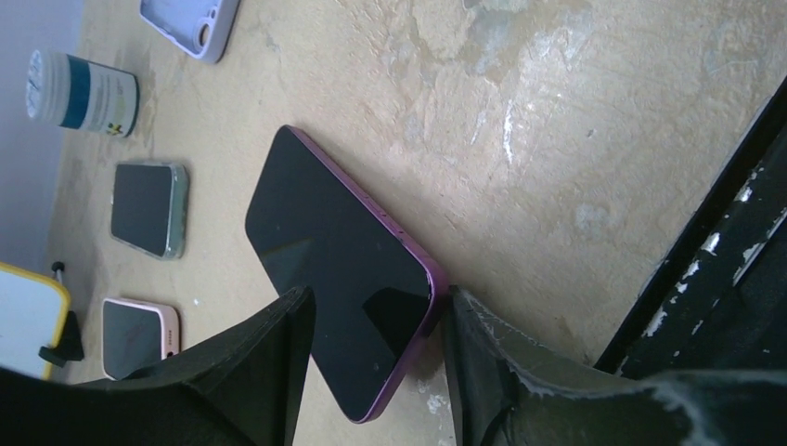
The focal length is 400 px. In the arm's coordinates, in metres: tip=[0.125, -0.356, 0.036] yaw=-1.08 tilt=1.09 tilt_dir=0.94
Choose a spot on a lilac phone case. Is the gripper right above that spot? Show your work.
Lilac phone case: at (435, 274)
Going straight down, the gripper lands at: (390, 293)
Error right in the image ~ 0.020 m
Error up in the image ~ 0.008 m
Image right, in the arm's axes = (cos(yaw), sin(yaw)) = (cos(-1.08), sin(-1.08)) = (0.471, -0.882)
Image up, in the arm's axes = (-sin(yaw), cos(yaw)) = (0.882, 0.471)
Move = error right * image right + error up * image up = 0.020 * (0.471, -0.882) + 0.008 * (0.882, 0.471) = (0.016, -0.014) m
Target = tip + move = (0.125, -0.356) + (0.016, -0.014) = (0.141, -0.370) m
Length of the move = sqrt(0.016**2 + (-0.014)**2) = 0.021 m
Lined up (within 0.02 m)? 0.021 >= 0.02, so no
